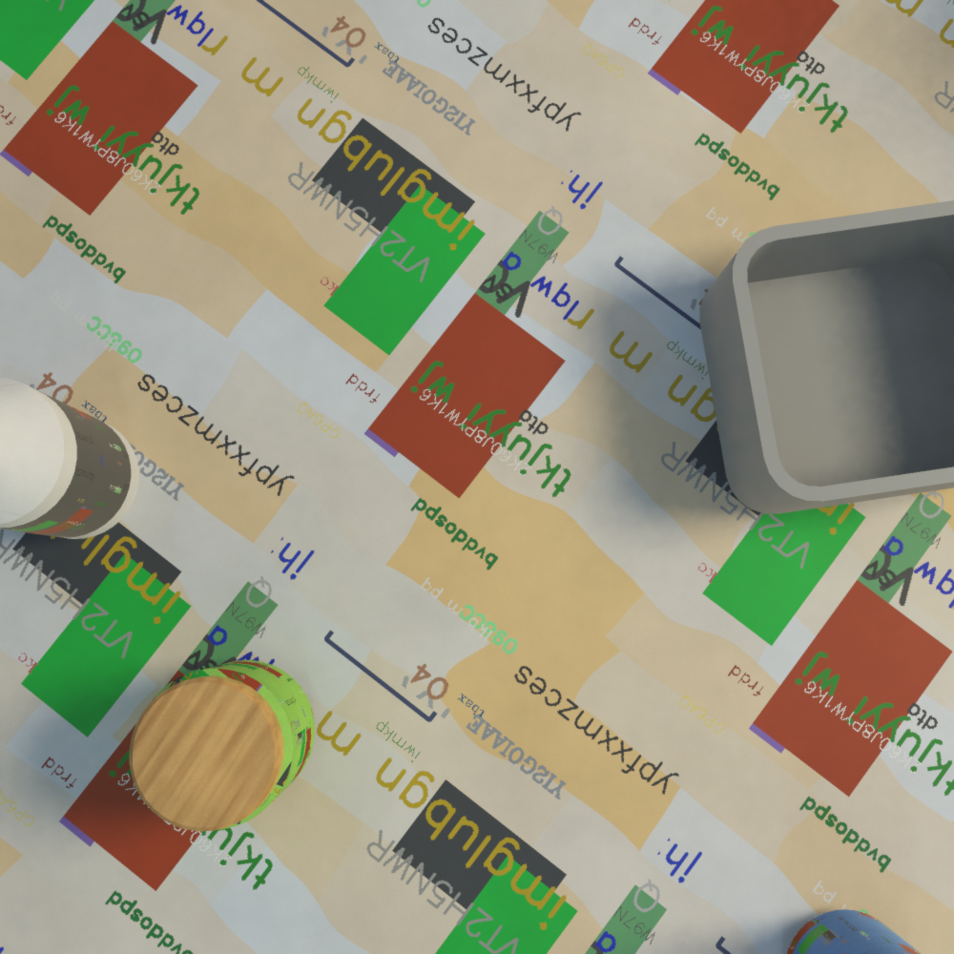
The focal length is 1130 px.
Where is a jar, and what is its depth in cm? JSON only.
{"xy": [221, 744], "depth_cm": 51.5}
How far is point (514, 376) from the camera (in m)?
0.636
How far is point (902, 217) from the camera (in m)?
0.561
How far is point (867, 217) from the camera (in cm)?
56.1
